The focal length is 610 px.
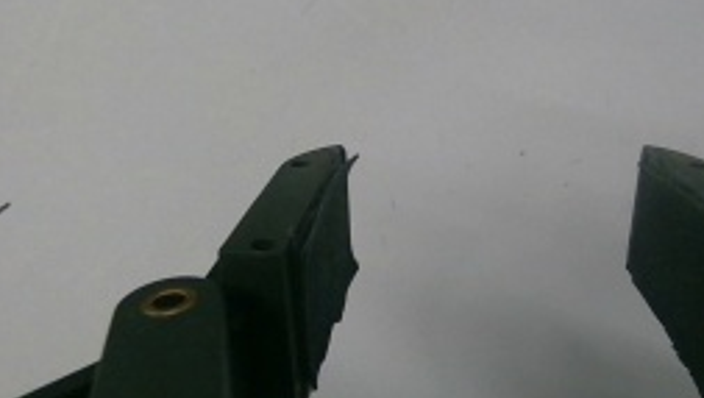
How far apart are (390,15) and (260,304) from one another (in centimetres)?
14.8

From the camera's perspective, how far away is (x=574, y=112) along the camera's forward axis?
151mm

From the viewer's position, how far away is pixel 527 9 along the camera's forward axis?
17.9cm

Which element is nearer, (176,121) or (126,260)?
(126,260)

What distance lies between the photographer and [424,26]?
191mm

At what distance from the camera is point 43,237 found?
0.196 metres

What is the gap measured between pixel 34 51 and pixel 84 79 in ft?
0.140

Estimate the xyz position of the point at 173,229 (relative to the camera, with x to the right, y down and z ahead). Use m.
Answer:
(-0.049, 0.008, 0.178)

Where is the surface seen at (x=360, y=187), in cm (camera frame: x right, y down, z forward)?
(0.3, -0.3, 16.3)

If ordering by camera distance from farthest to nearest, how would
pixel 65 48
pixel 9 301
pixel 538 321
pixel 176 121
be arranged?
1. pixel 65 48
2. pixel 176 121
3. pixel 9 301
4. pixel 538 321

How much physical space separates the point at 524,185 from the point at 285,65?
9.7 cm

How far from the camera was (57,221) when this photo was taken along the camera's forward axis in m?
0.198

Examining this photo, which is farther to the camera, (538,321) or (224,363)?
(538,321)

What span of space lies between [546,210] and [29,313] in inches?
5.57

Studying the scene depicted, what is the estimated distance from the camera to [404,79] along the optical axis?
18.1 centimetres

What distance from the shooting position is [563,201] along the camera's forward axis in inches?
5.43

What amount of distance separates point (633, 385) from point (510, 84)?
0.087 metres

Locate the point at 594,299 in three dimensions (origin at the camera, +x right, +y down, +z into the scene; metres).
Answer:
(0.051, 0.021, 0.122)

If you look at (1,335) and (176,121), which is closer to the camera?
(1,335)

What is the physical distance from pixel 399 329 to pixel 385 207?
0.111 feet

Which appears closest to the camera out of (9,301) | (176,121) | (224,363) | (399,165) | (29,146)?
(224,363)

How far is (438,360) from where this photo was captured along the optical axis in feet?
0.420

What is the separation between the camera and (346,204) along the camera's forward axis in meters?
0.098
